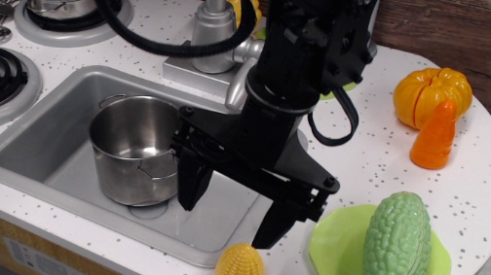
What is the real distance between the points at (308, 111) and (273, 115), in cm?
1.9
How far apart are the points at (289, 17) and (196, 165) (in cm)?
10.5
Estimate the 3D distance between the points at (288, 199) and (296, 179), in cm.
1.4
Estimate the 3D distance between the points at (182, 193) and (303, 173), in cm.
8.0
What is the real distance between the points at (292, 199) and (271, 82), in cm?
7.4
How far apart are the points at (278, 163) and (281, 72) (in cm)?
6.1
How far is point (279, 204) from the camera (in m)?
0.34
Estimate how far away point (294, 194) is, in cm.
34.3
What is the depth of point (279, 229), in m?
0.35
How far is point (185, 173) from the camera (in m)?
0.36
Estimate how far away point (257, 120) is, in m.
0.32
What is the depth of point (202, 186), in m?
0.39
